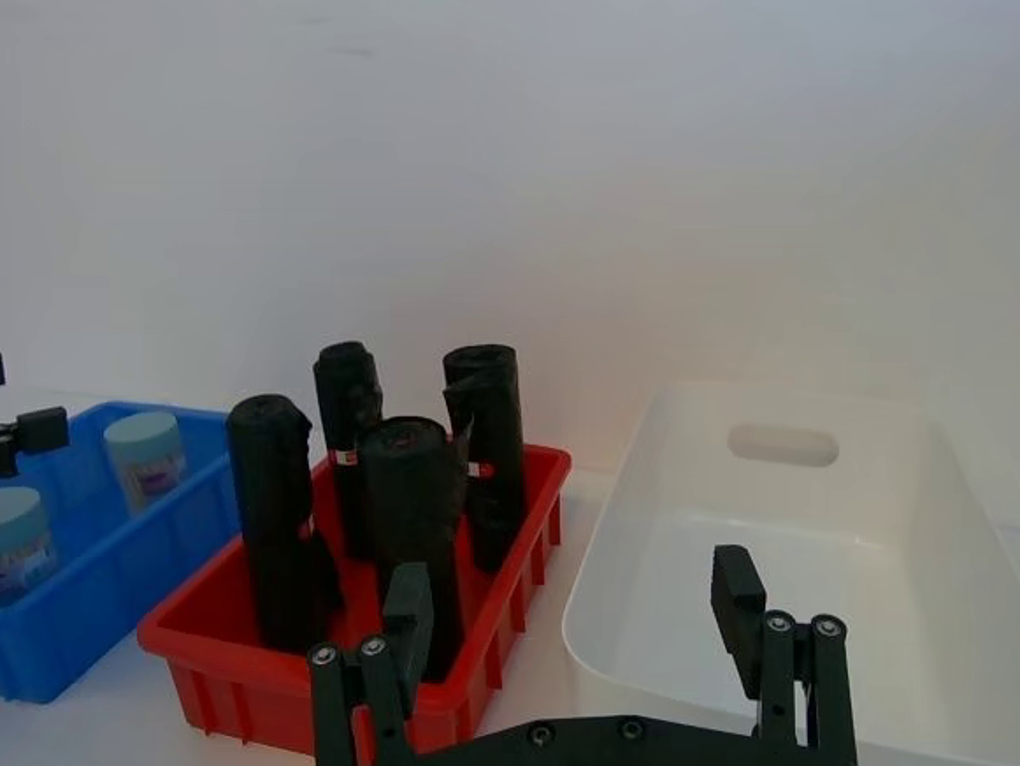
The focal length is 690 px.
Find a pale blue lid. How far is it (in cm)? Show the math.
Pixel: (21, 517)
Edges: (22, 487), (22, 547)
Size in pixels = 547 - 487 = 60 px
Real size ≈ 3.9 cm
Distance from the camera = focal length · real size / size in pixels = 690 · 3.9 / 60 = 44.9 cm
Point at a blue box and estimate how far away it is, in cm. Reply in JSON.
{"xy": [123, 561], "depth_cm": 42.9}
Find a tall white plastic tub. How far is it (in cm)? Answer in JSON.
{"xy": [848, 501], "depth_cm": 50.7}
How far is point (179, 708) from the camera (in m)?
0.39
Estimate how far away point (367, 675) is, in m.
0.13
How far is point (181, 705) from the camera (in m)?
0.37
